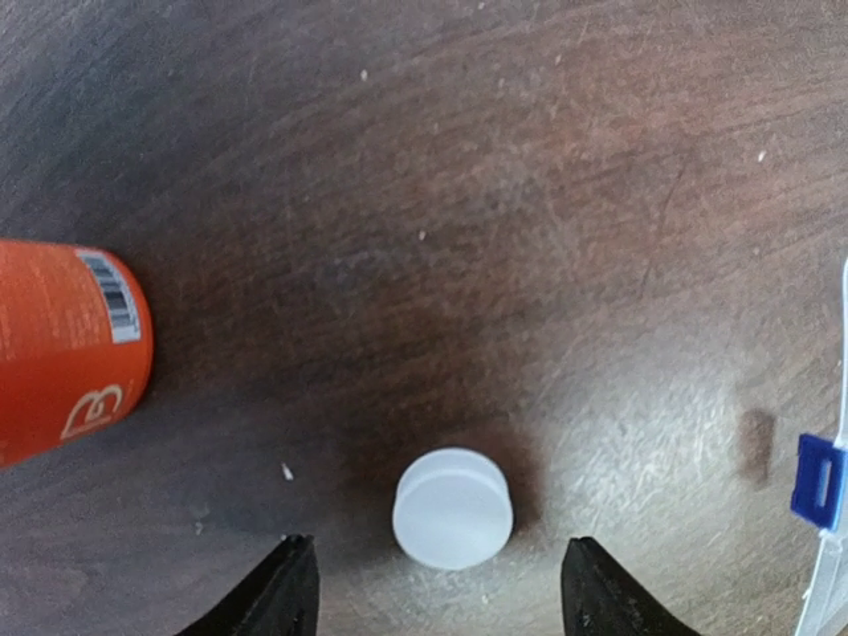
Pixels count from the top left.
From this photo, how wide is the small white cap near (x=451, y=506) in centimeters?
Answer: 2.8 cm.
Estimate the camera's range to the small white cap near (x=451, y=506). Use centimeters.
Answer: 9.7 cm.
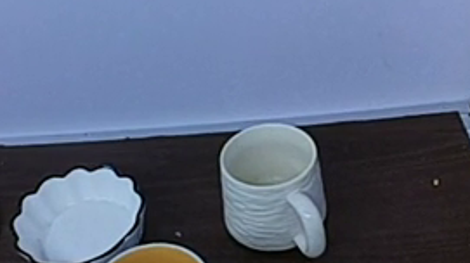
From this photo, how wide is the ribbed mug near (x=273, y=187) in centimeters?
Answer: 9.2 cm.
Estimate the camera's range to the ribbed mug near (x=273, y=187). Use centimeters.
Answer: 50.4 cm.
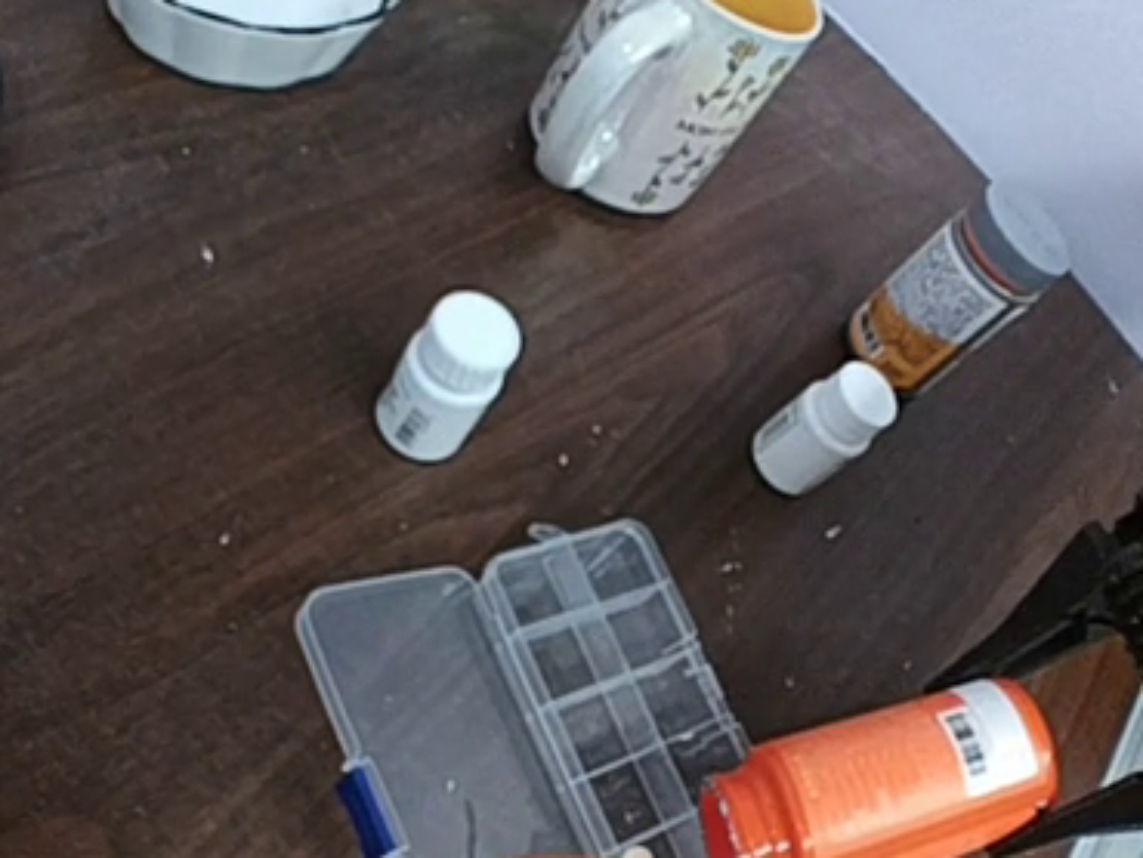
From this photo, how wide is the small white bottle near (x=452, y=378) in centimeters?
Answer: 3.3 cm.
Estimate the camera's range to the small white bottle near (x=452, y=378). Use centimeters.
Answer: 32.1 cm.
